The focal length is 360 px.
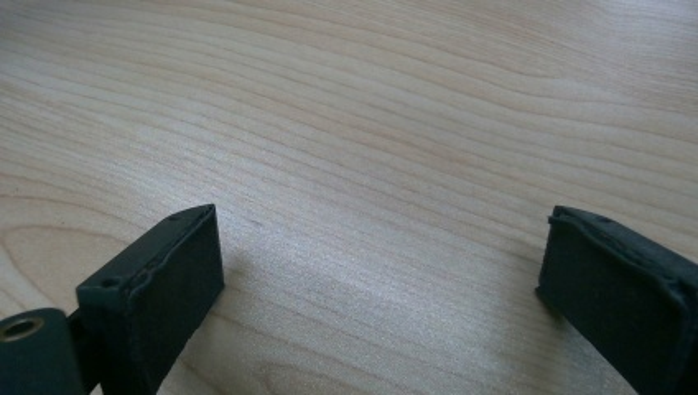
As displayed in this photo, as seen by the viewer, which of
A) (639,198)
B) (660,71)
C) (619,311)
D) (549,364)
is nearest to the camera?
(619,311)

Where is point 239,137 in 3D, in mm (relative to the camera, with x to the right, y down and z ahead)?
(-37, -20, 121)

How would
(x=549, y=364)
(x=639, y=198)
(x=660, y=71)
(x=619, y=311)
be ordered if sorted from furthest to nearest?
(x=660, y=71)
(x=639, y=198)
(x=549, y=364)
(x=619, y=311)

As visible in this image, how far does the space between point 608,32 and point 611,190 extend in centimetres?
7.6

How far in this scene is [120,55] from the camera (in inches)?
5.50

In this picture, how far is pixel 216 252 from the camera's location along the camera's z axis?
0.267 feet

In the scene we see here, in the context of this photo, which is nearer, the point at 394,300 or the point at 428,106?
the point at 394,300

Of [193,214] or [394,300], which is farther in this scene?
[394,300]

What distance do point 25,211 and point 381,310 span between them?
112 mm

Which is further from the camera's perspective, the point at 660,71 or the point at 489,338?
the point at 660,71

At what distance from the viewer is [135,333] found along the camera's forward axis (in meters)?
0.054

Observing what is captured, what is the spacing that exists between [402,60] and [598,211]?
0.084m

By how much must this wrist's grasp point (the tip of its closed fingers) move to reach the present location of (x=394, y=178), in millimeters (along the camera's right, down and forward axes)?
(6, -12, 1)

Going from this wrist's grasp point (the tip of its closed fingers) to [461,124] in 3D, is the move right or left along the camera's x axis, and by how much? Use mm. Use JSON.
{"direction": "right", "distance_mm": 30}

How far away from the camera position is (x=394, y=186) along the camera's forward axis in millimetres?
112

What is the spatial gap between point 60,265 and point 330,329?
0.080 metres

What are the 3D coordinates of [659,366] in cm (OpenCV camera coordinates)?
(4.9, 2.7, 5.7)

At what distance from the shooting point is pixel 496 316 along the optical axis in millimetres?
94

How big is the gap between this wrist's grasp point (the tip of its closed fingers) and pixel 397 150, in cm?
2.4

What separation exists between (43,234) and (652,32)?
0.230 meters

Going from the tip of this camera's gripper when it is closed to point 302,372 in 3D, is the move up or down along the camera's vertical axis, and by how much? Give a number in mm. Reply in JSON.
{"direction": "down", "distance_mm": 37}

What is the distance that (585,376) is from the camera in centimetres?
8.8

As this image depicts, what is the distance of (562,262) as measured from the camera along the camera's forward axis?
3.05 inches

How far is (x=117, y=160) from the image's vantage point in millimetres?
117

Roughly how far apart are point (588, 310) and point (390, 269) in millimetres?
47

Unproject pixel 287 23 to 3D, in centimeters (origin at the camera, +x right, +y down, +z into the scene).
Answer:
(-2.5, -7.1, 14.7)

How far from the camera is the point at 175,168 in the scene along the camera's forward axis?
0.116m
